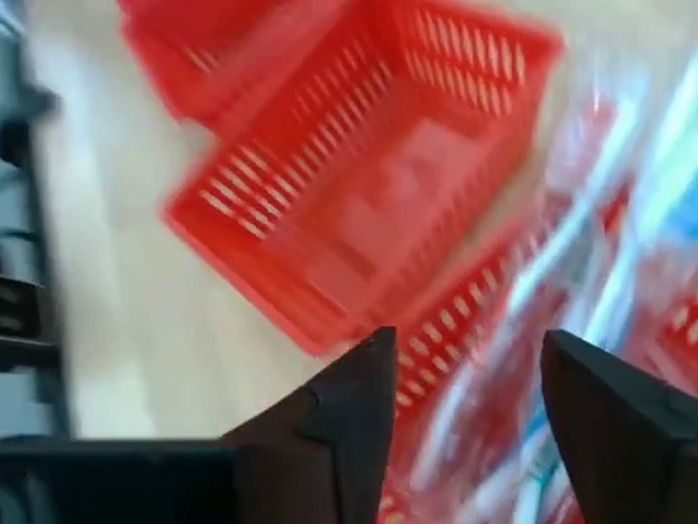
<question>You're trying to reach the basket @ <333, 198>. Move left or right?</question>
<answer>left</answer>
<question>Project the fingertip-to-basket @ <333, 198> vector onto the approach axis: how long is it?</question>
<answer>0.154 m</answer>
